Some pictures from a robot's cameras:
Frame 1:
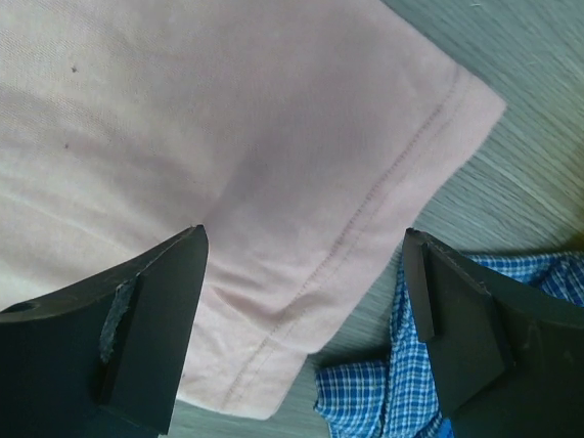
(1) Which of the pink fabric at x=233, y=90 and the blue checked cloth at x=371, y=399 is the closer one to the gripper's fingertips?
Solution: The pink fabric.
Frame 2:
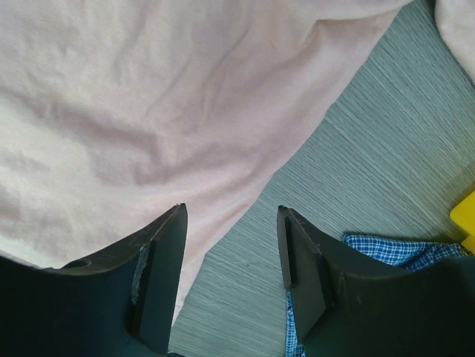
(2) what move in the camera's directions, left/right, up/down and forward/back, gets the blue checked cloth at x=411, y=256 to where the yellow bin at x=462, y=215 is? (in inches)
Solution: 1.4 inches to the right, then 1.7 inches up, then 0.8 inches back.
